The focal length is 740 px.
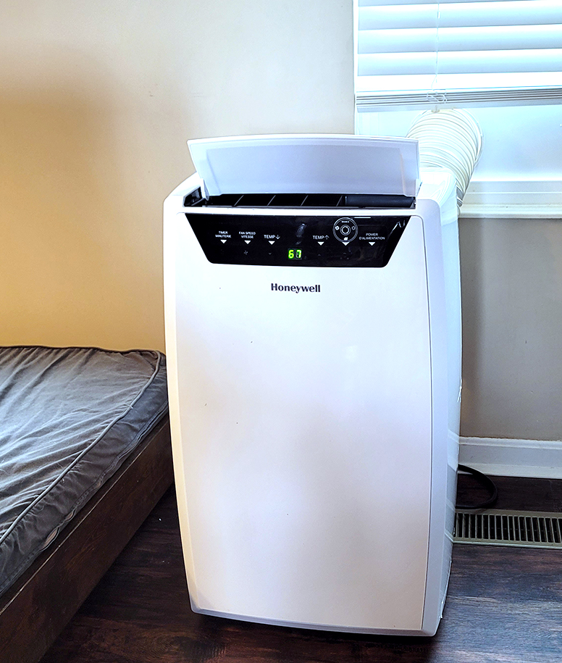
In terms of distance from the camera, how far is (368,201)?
119 centimetres

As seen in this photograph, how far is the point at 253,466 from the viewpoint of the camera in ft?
4.28

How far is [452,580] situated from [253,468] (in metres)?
0.56

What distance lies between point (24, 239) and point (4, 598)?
43.4 inches

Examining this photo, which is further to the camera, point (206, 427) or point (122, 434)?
point (122, 434)

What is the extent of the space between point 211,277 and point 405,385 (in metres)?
0.36

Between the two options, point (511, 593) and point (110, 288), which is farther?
point (110, 288)

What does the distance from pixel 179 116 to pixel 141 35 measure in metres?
0.21

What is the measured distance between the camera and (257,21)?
1.71m

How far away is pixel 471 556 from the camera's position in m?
1.64

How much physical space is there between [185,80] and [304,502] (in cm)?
106

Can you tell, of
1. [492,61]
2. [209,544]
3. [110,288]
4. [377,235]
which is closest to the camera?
[377,235]

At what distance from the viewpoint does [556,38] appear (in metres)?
1.61

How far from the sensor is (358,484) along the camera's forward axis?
4.17ft

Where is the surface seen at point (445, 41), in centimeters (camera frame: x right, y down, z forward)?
(37, -65, 166)

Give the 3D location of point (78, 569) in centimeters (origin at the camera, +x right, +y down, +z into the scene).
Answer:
(-38, 44, 140)

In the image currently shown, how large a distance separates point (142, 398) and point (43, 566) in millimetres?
503

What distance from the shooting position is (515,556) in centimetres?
163

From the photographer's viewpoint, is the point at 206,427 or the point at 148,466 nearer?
the point at 206,427

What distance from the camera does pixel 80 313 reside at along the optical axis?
207 centimetres

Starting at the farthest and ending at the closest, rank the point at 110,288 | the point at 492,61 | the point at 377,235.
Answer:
the point at 110,288 → the point at 492,61 → the point at 377,235

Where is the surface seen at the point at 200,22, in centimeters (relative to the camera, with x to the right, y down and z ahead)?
(-19, -73, 174)

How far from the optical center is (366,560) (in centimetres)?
131
